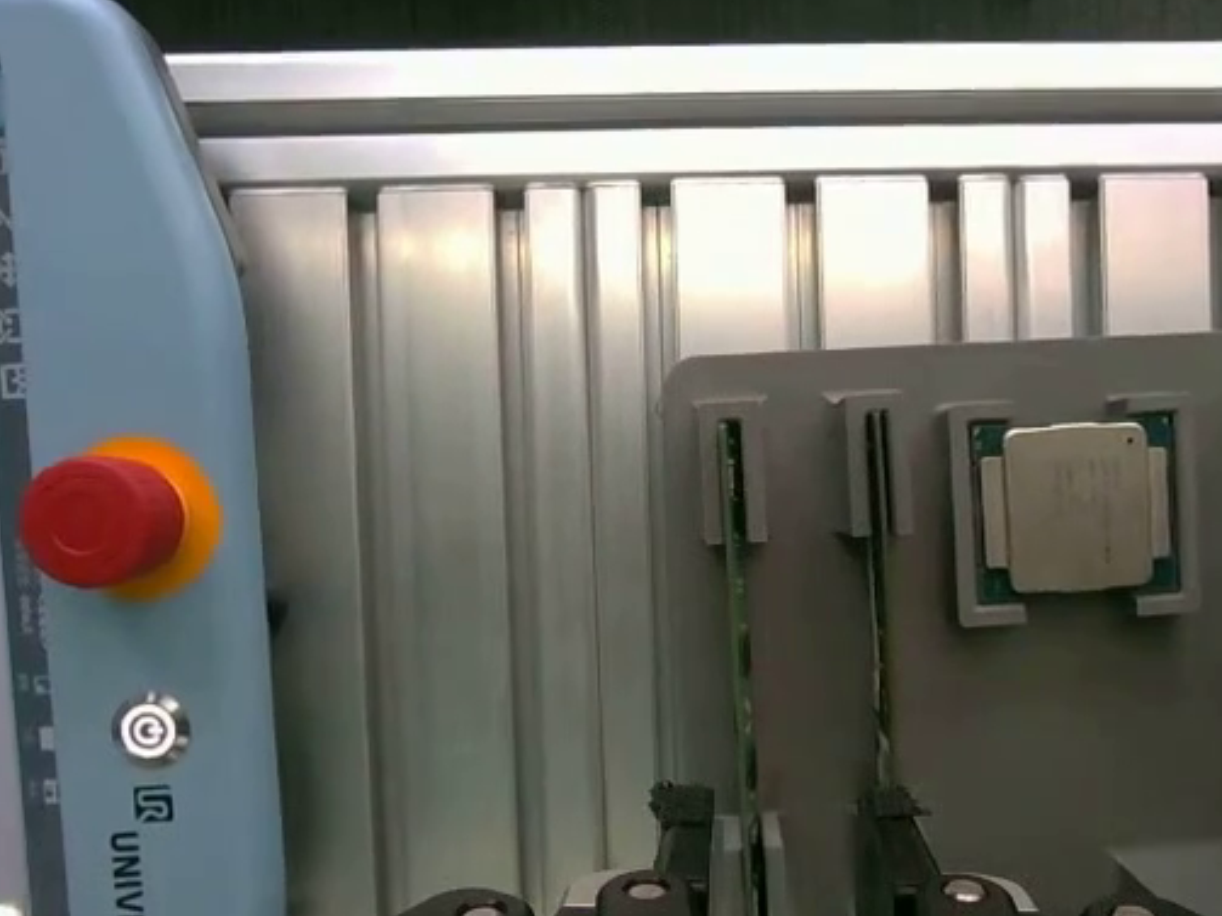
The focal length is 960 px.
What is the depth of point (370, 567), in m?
0.261
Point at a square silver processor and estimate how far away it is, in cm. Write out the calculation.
Pixel: (1079, 506)
Opposite edges: (1075, 426), (1084, 591)
Size in the image = √((1084 − 1075)² + (591 − 426)²) = 165 px
Real size ≈ 4.3 cm
Depth = focal length × real size / size in the image = 960 × 4.3 / 165 = 25.0 cm
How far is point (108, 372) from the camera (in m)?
0.217
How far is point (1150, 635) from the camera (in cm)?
26.2
